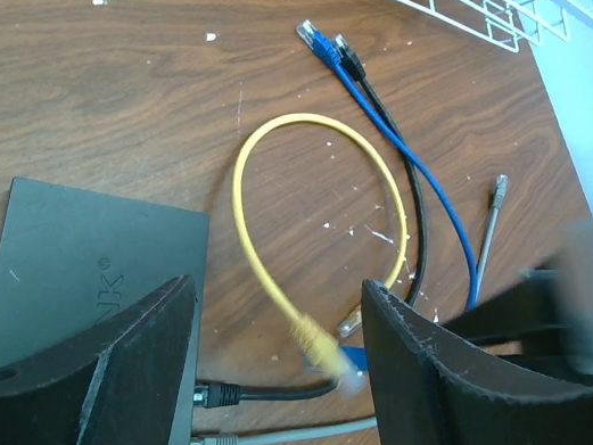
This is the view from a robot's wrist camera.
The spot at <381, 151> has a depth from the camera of 39.5 centimeters.
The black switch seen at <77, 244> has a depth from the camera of 21.4 centimeters.
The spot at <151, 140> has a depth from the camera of 27.1 centimeters.
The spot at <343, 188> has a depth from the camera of 35.9 centimeters.
